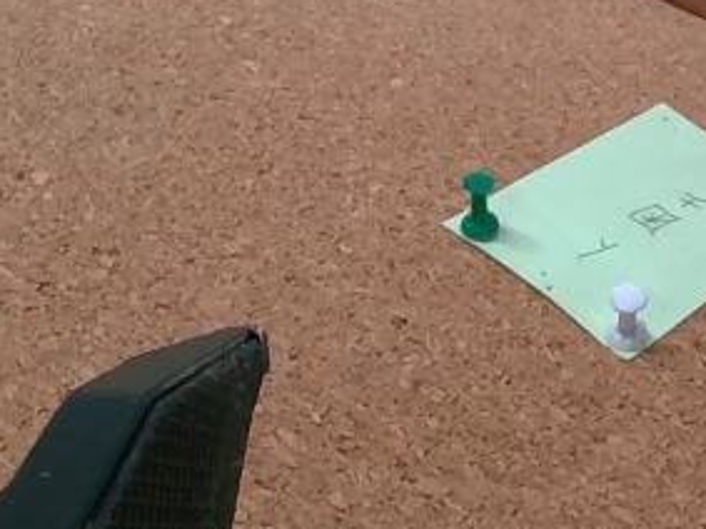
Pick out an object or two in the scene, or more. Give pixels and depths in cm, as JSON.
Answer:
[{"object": "green note", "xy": [642, 220], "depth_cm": 20.6}]

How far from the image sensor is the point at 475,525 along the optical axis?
0.148 m

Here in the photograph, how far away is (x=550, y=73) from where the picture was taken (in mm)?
252

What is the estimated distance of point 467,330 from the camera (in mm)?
180

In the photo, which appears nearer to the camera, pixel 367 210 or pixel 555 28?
pixel 367 210

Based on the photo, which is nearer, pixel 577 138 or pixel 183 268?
pixel 183 268

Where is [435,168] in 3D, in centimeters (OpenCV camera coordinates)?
(1.9, -2.1, 21.9)

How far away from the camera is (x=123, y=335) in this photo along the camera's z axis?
0.587 feet

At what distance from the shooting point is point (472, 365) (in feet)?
0.568

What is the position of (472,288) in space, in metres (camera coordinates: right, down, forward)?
(0.023, 0.005, 0.189)

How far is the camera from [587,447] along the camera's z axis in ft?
0.522

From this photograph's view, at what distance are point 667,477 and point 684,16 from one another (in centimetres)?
17.4

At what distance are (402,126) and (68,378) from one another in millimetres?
98

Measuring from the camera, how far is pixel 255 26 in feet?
0.868

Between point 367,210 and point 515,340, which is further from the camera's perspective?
point 367,210

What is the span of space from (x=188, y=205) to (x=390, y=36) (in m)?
0.087

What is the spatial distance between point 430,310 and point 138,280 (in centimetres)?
5.4

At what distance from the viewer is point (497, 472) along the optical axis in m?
0.156
